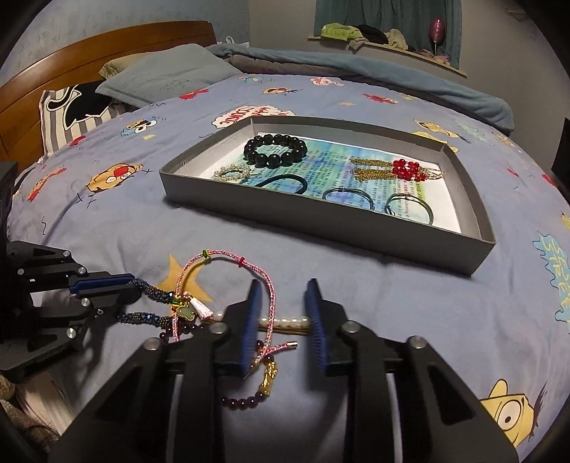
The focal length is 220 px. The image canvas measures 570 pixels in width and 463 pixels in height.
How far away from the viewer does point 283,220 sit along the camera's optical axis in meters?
0.157

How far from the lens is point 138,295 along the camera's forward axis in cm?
13.2

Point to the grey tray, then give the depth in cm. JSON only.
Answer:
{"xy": [356, 233], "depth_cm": 13.8}

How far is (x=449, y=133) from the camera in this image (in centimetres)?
37.4

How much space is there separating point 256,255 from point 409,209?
14.1 centimetres

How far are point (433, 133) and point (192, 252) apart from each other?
0.502 meters

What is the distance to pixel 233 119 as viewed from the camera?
386mm

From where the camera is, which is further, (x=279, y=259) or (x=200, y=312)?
(x=279, y=259)

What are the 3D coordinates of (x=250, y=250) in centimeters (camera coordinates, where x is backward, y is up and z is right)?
(-15.1, -1.2, -2.2)

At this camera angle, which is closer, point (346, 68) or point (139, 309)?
point (139, 309)

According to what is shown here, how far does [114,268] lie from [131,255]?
0.020 meters

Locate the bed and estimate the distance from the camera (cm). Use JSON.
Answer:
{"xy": [125, 228], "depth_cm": 17.3}

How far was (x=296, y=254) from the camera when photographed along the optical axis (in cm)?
14.6

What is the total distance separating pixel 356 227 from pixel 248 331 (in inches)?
3.64

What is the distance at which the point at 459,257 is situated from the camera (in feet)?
0.368

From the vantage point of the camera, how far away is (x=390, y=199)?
7.34 inches

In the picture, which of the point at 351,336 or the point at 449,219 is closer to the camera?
the point at 351,336

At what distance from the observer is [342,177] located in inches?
8.56

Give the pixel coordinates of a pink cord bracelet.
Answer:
[228,262]

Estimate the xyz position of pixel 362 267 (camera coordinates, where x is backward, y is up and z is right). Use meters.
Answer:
(-0.133, -0.022, 0.052)
